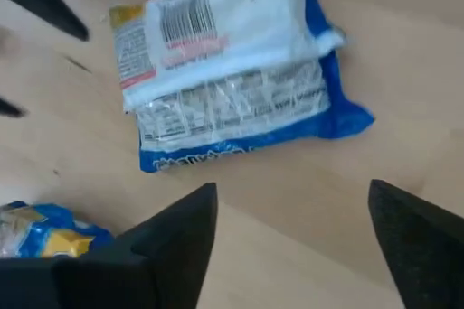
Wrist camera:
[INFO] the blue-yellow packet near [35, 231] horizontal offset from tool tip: 171 millimeters to the left
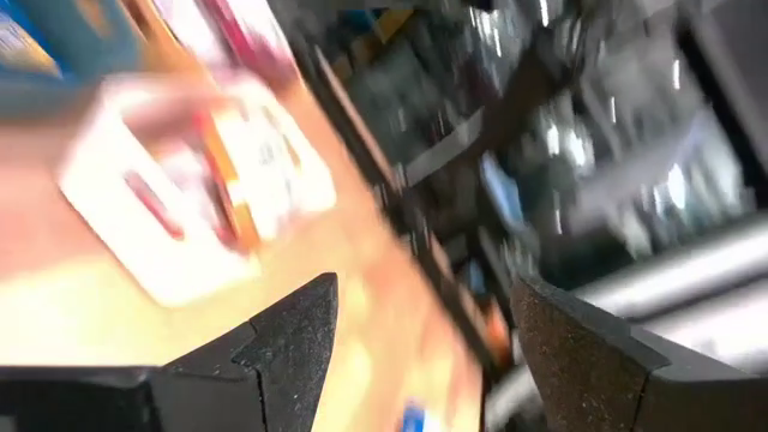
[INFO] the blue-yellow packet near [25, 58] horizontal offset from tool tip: 238 millimeters to the left
